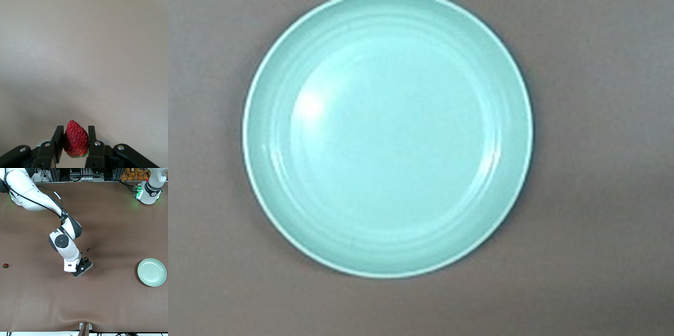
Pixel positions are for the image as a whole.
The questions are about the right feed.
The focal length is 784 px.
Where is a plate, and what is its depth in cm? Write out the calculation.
Location: (384, 131)
Opposite edges: (243, 133), (534, 133)
Apparent size = 534 - 243 = 291 px
True size ≈ 20.0 cm
Distance from the camera = focal length × true size / apparent size = 784 × 20.0 / 291 = 53.9 cm
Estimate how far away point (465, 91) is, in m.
0.55
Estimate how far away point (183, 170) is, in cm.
56.9
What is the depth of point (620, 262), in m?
0.57
